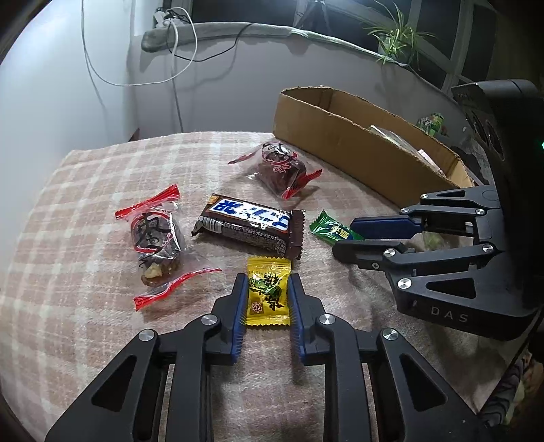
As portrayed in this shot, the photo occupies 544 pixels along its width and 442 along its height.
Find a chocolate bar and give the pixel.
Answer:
(250, 225)

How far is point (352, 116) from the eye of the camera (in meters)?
0.305

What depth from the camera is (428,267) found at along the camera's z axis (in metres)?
0.082

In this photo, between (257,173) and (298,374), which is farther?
(257,173)

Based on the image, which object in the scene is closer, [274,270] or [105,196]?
[274,270]

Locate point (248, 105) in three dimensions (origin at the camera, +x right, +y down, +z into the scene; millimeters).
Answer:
(-63, -369, 566)

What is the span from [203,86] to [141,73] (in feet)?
0.668

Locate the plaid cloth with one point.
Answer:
(85,190)

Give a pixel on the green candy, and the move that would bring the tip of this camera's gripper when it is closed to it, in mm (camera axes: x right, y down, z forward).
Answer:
[328,229], offset (47, -32, 29)

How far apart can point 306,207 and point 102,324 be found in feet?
0.582

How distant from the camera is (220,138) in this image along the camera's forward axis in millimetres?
236

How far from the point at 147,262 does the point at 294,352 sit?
9.5 cm

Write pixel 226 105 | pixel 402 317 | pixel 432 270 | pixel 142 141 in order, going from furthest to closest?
pixel 226 105, pixel 142 141, pixel 402 317, pixel 432 270

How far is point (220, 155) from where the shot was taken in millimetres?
210

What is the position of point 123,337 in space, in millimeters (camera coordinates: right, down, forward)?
(-84, 64, 87)

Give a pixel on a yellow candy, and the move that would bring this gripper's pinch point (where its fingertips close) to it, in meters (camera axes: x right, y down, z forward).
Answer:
[268,292], offset (0.000, 0.002, -0.018)

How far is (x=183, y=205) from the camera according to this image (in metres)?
0.160

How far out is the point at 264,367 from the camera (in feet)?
0.300

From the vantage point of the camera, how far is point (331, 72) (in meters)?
0.507

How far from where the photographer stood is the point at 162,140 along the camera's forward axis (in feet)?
0.728

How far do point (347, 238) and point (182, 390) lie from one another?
14.6 cm
